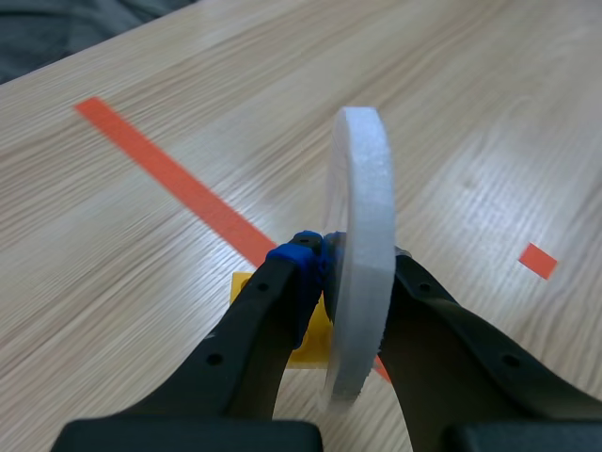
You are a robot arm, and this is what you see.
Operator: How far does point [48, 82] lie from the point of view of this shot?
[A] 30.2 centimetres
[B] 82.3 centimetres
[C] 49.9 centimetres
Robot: [A]
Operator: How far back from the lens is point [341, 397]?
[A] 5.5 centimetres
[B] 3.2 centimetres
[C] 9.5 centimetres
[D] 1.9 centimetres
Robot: [C]
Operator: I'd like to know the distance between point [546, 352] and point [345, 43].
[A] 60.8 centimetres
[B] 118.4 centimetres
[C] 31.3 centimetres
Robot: [C]
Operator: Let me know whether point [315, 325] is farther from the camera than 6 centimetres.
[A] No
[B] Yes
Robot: [B]
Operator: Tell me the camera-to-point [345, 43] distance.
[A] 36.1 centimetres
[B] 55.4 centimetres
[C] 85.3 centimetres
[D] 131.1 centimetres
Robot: [A]
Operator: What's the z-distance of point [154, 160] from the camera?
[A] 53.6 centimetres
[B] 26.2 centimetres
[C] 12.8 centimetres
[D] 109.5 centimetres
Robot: [B]
